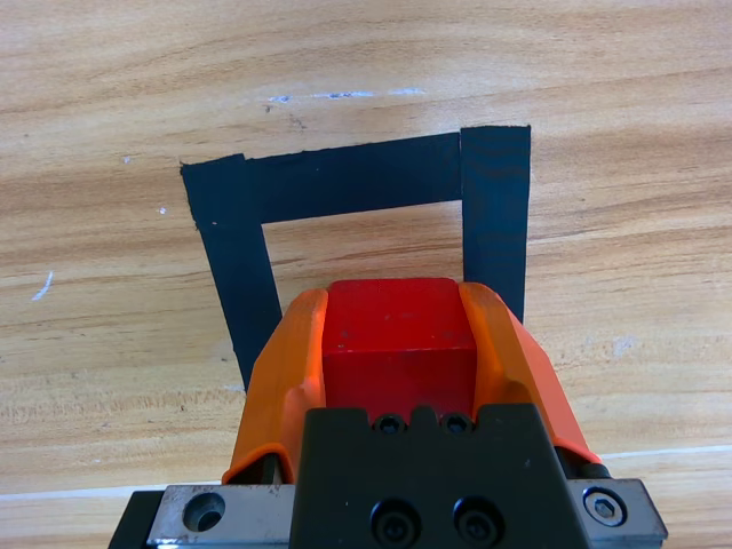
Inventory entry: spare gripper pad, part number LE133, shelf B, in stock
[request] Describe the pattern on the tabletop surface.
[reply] The tabletop has a light wood-grain pattern with wavy brown streaks running across it.
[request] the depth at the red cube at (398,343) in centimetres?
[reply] Relative to the camera, the red cube at (398,343) sits at a depth of 11.5 cm.
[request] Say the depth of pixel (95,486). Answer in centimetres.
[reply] Seen from the camera, pixel (95,486) lies at a depth of 19.2 cm.
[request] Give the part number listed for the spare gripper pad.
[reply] The part number listed for the spare gripper pad is LE133.
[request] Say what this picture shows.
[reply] A gripper with orange fingers holds a red block above a wooden surface marked with strips of dark tape.
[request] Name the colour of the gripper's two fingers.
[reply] Orange
